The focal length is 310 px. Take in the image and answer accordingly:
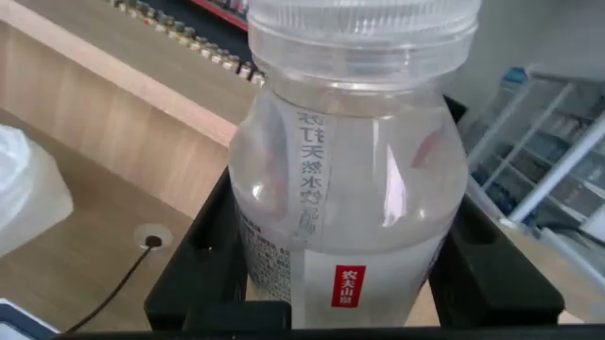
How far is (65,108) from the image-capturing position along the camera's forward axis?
0.524m

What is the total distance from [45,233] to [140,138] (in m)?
0.188

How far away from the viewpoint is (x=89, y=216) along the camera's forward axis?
449 millimetres

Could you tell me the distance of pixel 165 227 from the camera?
0.501 meters

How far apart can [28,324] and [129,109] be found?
1.100ft

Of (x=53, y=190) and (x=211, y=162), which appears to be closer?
(x=53, y=190)

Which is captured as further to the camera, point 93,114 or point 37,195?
point 93,114

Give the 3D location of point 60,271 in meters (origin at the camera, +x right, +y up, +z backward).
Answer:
(-0.290, -0.125, -0.368)

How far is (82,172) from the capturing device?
20.13 inches

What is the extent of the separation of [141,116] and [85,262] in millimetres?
231

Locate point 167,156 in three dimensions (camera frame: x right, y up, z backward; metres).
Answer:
(-0.220, 0.020, -0.509)

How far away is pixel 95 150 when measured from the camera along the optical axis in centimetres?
53.8

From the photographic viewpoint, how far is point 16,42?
509 millimetres

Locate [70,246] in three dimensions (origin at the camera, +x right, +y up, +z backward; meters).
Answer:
(-0.301, -0.103, -0.399)

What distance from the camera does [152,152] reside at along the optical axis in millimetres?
514

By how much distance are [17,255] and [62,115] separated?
270 millimetres

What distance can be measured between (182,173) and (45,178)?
0.185 m

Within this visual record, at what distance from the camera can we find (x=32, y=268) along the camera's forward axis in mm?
356

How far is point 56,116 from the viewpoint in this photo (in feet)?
1.750

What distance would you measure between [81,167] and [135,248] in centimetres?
19.3

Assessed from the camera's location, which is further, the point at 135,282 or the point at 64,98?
the point at 64,98
